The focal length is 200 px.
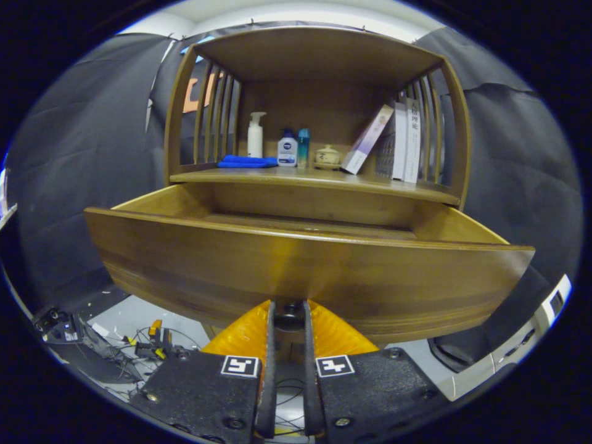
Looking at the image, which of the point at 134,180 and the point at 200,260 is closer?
the point at 200,260

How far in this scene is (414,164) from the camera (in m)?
0.424

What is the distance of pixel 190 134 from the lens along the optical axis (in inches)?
34.18

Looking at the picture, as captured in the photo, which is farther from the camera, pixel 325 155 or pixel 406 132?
pixel 325 155

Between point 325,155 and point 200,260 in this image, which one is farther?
point 325,155

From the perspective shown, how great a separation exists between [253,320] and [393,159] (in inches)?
19.42

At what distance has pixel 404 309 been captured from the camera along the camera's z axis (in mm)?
147

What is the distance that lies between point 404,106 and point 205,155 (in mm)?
530

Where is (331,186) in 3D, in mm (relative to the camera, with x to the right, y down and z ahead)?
(54, -62, 301)

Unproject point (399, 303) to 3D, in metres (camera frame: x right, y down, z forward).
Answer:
(0.090, 0.079, 0.144)

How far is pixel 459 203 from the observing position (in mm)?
265

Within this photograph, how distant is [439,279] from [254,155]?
1.825 feet

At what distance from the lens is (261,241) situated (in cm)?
13.3

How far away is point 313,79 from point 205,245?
67.6 centimetres

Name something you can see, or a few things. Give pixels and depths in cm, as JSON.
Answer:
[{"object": "blue cloth", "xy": [247, 161], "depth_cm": 49.8}, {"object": "countertop", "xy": [315, 180], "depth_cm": 30.5}, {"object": "white pump bottle", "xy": [255, 135], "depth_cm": 53.0}, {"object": "small dark knob", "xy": [288, 319], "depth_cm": 12.4}, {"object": "small ceramic pot", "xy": [327, 157], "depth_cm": 53.3}]

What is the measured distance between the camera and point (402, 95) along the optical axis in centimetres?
45.4

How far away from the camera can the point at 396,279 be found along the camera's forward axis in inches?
5.35

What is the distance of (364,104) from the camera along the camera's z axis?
0.518 metres
